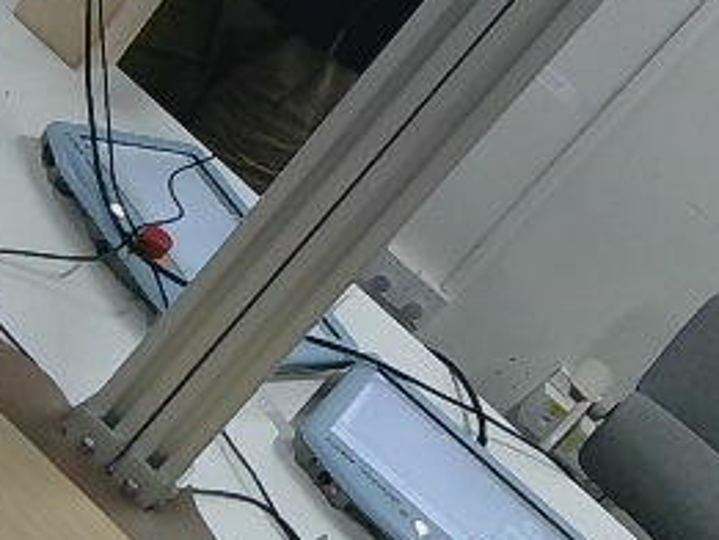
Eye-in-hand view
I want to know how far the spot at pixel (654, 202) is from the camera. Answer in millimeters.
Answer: 2502 mm
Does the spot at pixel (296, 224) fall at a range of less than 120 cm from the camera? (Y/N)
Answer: Y
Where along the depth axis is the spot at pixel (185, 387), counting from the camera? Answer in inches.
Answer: 25.8 in
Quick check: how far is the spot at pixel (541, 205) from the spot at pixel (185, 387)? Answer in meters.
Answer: 1.971 m
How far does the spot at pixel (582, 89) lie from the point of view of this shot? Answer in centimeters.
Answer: 248.1 cm
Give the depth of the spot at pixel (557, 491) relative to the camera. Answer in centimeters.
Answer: 130.8 cm
